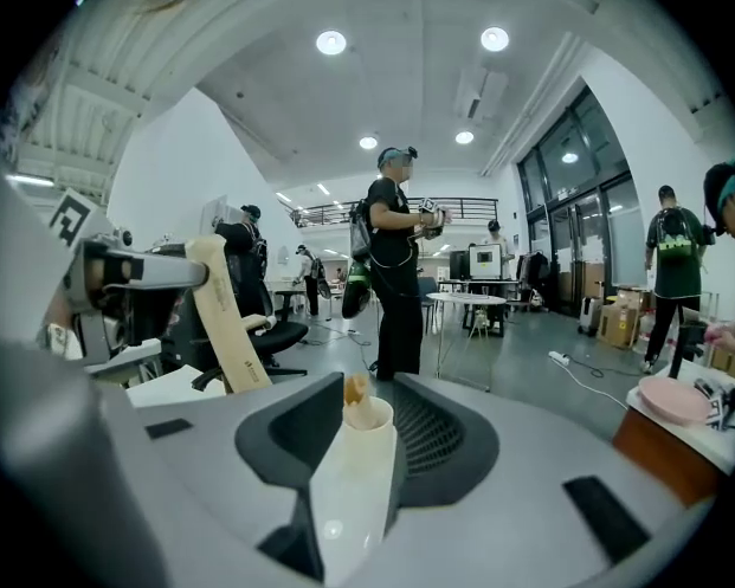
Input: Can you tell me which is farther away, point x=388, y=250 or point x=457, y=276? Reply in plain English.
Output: Point x=457, y=276 is further away.
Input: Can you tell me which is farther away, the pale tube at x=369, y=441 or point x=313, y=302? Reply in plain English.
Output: Point x=313, y=302 is further away.
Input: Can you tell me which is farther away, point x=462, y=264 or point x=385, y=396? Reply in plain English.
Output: Point x=462, y=264 is further away.
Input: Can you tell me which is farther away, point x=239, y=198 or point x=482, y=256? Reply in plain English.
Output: Point x=239, y=198 is further away.
